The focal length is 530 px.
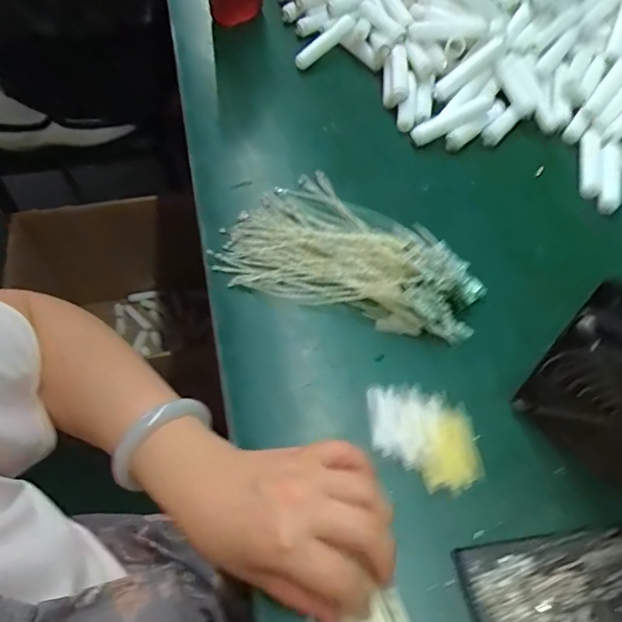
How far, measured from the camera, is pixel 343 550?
0.288 m

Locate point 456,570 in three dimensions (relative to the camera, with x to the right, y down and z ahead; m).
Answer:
(0.091, 0.163, 0.330)

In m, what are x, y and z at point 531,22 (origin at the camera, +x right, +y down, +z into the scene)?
(0.265, -0.345, 0.631)

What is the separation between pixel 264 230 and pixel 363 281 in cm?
11.4

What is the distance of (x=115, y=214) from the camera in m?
1.168

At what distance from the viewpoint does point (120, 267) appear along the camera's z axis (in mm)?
1343

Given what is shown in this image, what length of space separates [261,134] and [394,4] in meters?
0.261

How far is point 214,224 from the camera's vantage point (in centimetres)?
49.6

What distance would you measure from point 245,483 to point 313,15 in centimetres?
65.2

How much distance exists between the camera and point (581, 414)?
0.346 meters

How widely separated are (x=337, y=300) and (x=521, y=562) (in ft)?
0.747

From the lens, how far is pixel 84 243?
4.100 feet

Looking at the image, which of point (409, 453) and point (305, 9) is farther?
point (305, 9)

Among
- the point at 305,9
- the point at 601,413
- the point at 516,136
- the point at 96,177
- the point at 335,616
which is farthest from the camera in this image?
the point at 96,177

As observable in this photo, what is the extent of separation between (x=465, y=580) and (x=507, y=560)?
29 millimetres

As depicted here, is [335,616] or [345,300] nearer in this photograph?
[335,616]

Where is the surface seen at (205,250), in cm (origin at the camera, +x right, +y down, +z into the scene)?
(-9.5, -5.5, 47.5)

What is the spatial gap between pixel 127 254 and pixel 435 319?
1.048m

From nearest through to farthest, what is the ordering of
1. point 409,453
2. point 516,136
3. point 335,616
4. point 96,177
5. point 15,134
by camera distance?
point 335,616 < point 409,453 < point 516,136 < point 15,134 < point 96,177

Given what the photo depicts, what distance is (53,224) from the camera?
46.87 inches

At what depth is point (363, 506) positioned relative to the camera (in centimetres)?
29.7

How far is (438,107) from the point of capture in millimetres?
595
